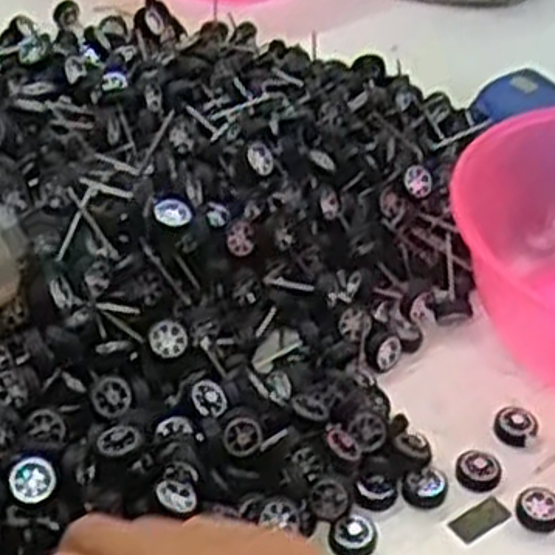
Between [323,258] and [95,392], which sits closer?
[95,392]

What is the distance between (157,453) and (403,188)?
215mm

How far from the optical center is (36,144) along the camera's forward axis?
55.5 centimetres

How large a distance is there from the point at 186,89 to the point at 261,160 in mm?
74

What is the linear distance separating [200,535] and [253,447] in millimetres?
82

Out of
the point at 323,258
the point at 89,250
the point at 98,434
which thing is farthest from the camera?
the point at 323,258

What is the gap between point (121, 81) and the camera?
2.045ft

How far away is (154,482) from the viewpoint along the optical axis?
457mm

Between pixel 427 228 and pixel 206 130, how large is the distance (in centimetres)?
12.7

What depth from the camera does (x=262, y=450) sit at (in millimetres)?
478

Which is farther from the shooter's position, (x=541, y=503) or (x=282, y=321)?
(x=282, y=321)

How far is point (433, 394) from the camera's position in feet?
1.814

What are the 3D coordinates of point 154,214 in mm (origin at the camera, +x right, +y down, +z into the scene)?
(-57, -29, 536)

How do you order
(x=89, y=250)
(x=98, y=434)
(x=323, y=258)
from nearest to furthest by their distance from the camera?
(x=98, y=434), (x=89, y=250), (x=323, y=258)

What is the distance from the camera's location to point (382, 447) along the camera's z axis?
1.629 feet

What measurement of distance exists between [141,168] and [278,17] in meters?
0.340

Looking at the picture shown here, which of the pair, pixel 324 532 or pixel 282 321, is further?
pixel 282 321

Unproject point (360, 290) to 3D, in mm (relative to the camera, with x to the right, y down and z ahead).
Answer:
(42, 7, 578)

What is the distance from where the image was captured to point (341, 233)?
588 mm

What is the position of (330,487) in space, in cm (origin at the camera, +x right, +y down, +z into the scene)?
(2.3, 8.8, 47.8)

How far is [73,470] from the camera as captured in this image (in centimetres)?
45.3

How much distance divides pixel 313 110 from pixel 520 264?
0.467 ft

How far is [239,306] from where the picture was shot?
0.564 meters
